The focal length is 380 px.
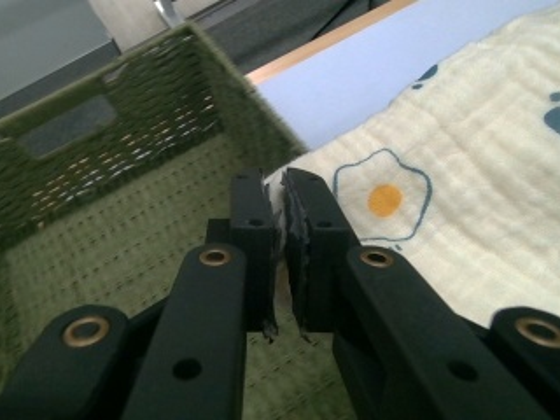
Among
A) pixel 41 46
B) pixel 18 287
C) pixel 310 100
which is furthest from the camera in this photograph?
pixel 41 46

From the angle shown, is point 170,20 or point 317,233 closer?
point 317,233

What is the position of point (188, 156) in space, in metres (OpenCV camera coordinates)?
(-0.093, -0.054, 0.378)

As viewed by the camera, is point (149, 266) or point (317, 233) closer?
point (317, 233)

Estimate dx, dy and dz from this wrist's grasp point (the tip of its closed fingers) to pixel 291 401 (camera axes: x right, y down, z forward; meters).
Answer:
(0.007, 0.128, 0.147)

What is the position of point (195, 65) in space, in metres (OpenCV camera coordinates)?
(-0.076, -0.128, 0.332)

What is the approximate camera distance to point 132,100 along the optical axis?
0.32 meters

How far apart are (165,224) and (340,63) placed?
25.7cm

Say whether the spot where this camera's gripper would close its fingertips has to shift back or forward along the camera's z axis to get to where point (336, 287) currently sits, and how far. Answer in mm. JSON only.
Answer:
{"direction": "back", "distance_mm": 27}

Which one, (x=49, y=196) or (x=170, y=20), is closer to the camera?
(x=49, y=196)

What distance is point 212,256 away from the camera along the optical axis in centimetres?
7.9

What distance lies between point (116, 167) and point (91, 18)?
1.30 m

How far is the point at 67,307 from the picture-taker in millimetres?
311

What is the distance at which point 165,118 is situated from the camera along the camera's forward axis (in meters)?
0.35

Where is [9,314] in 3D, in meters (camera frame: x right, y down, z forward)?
(-0.235, 0.091, 0.310)

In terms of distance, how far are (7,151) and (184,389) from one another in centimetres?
33.2

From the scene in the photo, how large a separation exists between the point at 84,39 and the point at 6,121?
4.394 ft

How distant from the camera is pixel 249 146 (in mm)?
326

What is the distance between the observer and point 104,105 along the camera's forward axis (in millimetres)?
1370

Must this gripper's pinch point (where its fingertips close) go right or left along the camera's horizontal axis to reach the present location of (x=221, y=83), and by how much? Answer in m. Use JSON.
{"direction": "left", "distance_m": 0.048}

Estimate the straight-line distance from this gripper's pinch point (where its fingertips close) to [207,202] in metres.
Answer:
0.24

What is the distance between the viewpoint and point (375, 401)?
0.219 feet

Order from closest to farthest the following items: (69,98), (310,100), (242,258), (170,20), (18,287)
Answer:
1. (242,258)
2. (69,98)
3. (18,287)
4. (310,100)
5. (170,20)

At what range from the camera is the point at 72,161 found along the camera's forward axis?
13.16 inches

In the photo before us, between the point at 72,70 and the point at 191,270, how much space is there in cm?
164.0

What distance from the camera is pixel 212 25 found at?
5.101 ft

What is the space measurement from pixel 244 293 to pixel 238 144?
0.31m
